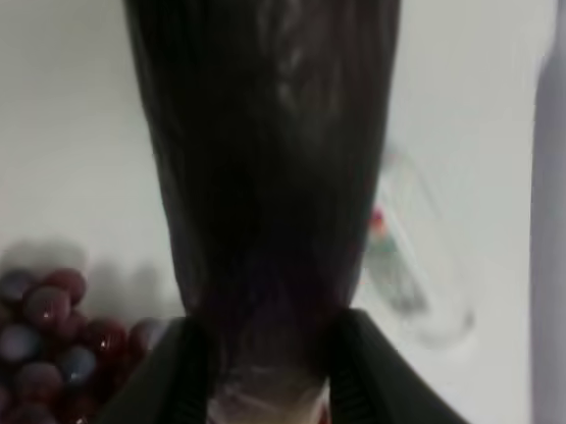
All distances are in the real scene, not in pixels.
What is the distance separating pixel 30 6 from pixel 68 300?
13.7 centimetres

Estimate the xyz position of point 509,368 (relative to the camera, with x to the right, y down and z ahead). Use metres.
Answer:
(0.183, 0.127, 0.508)

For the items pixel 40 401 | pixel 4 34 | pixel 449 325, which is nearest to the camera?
pixel 40 401

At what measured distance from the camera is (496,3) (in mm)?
505

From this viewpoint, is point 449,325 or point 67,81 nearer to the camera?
point 67,81

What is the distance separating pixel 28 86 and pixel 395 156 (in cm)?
21.0

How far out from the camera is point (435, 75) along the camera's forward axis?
18.19 inches

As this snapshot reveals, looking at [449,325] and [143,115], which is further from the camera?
[449,325]

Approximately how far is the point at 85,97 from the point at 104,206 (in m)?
0.05

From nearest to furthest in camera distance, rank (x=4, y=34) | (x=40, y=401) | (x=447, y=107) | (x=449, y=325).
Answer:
(x=40, y=401), (x=4, y=34), (x=449, y=325), (x=447, y=107)

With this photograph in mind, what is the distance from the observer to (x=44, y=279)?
28.4 cm

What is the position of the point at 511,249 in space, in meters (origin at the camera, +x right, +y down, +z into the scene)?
(0.187, 0.031, 0.514)

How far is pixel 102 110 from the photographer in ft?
1.03

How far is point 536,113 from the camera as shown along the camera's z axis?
536 mm

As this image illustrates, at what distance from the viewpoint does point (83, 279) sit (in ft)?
0.95

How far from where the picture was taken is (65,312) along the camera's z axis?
26.9cm

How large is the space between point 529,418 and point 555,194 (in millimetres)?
192

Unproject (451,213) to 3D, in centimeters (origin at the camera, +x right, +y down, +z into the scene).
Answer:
(12.7, 0.1, 47.0)

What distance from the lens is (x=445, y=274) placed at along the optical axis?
402 millimetres

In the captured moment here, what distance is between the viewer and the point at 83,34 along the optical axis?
1.012 feet

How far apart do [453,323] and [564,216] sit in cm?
20.1

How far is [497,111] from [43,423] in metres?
0.41
